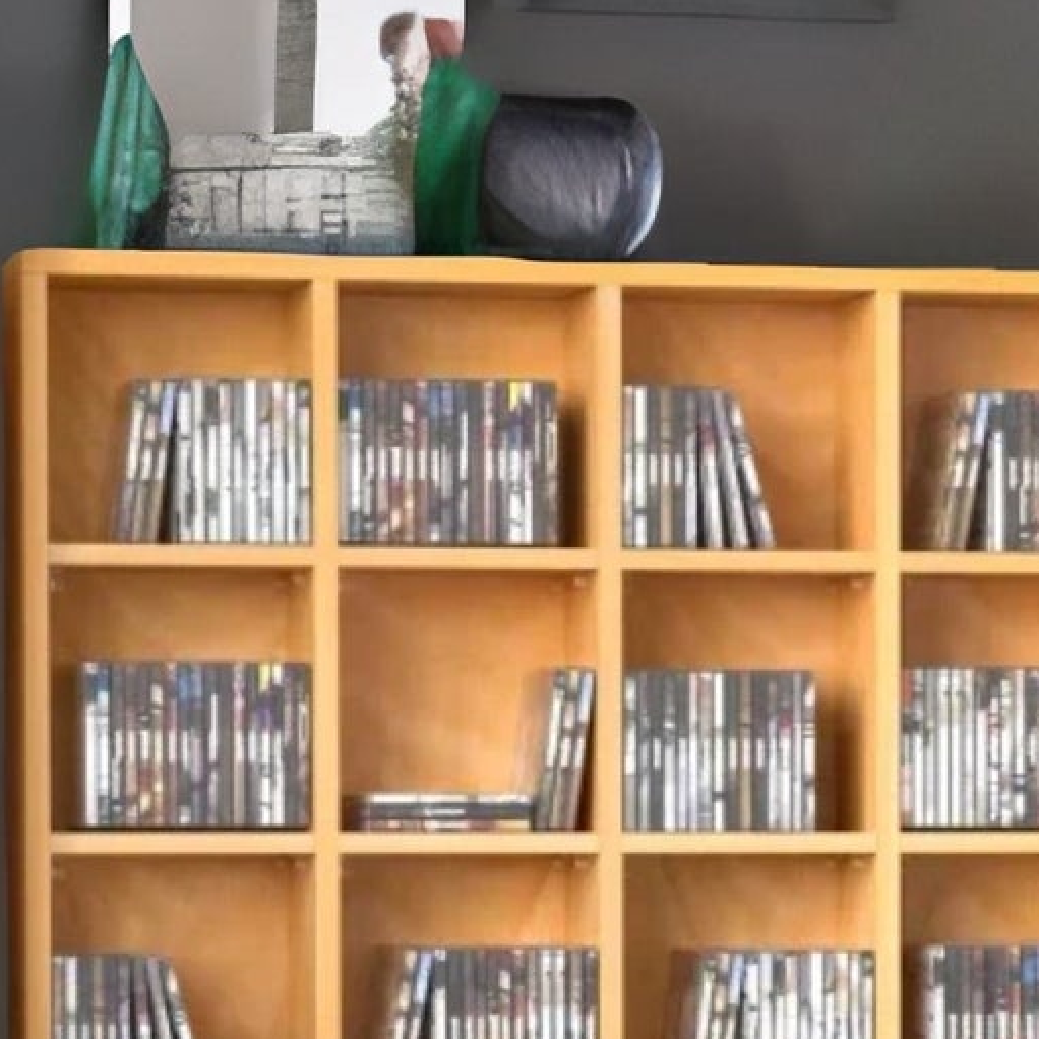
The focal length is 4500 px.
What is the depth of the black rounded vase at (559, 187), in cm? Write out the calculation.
Endpoints: (480, 177), (664, 177)
True size ≈ 19.8 cm
Size in the image = 664 − 480 = 184 px
Depth = focal length × true size ÷ size in the image = 4500 × 19.8 ÷ 184 = 484.2 cm
